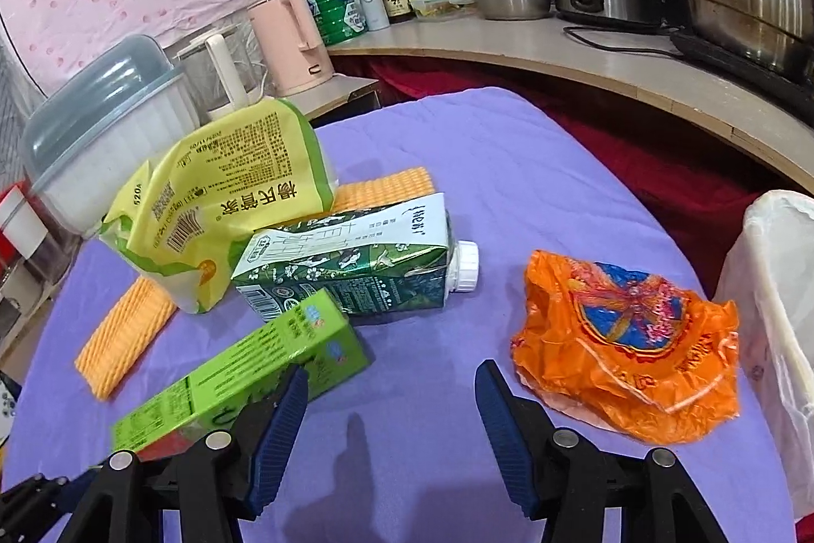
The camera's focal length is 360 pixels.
Q: Suppose the image is mirrored across its horizontal midline. Is the green box at (242, 373) then left or right of centre?
A: Left
Q: Would the test x > width / 2 evaluate to true for the crumpled orange plastic bag at (630, 350)?
A: Yes
